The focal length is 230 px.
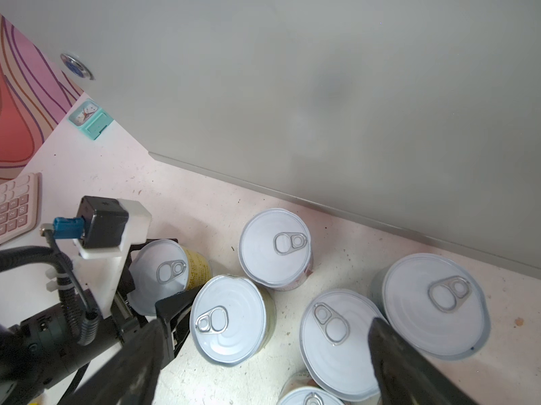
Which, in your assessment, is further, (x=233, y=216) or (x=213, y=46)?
(x=233, y=216)

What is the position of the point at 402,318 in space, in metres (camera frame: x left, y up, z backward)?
(-0.107, -0.088, -0.189)

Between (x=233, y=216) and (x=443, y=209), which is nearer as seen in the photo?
(x=443, y=209)

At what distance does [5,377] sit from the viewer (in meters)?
0.15

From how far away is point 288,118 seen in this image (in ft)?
0.55

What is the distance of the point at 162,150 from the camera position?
1.099 feet

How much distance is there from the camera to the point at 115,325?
0.20 metres

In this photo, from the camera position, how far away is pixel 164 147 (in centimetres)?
32.2

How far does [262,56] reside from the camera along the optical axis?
0.13m

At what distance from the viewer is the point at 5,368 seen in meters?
0.14

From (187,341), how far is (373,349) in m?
0.25

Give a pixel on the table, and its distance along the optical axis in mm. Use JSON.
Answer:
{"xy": [196, 196], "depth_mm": 342}

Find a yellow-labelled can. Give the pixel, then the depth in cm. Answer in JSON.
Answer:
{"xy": [161, 272], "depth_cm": 24.1}

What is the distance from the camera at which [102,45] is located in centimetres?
17.5

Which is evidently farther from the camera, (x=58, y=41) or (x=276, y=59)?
(x=58, y=41)

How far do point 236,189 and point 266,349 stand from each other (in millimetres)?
194

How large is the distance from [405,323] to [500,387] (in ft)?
0.37

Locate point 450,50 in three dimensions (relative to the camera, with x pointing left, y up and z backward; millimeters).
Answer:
(-73, 58, -95)

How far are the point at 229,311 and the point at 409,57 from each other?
0.22 metres
